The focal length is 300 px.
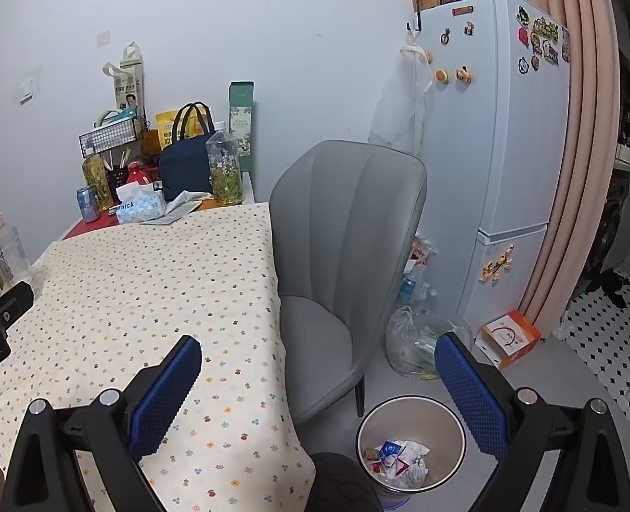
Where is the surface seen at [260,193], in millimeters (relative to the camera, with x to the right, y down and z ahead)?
(-234, -263, 1226)

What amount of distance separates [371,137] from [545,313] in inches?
45.36

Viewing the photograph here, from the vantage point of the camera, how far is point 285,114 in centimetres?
108.3

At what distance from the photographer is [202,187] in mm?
819

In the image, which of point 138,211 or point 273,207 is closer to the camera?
point 138,211

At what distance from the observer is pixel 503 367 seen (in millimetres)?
1049

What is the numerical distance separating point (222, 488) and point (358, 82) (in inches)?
51.29

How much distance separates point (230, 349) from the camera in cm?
35.6

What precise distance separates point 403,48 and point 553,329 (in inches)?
57.88

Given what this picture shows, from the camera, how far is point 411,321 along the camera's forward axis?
3.495ft

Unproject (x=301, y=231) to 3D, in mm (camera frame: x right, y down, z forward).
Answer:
(-38, -69, 835)

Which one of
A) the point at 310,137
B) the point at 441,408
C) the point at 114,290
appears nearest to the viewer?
the point at 114,290

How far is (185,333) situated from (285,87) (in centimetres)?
100.9

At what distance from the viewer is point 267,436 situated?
10.02 inches

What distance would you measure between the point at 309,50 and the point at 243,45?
0.262m

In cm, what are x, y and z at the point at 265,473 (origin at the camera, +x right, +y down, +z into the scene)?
(-4.6, 20.2, 21.7)

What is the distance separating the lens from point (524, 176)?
821 mm

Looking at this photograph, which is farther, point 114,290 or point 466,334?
point 466,334

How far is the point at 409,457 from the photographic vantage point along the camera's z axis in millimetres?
634

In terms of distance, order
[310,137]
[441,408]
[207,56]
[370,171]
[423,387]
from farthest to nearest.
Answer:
[310,137] > [423,387] > [207,56] > [370,171] > [441,408]

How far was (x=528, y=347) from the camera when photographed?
1052 millimetres

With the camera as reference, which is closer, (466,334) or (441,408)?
(441,408)

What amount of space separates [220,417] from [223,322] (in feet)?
0.502
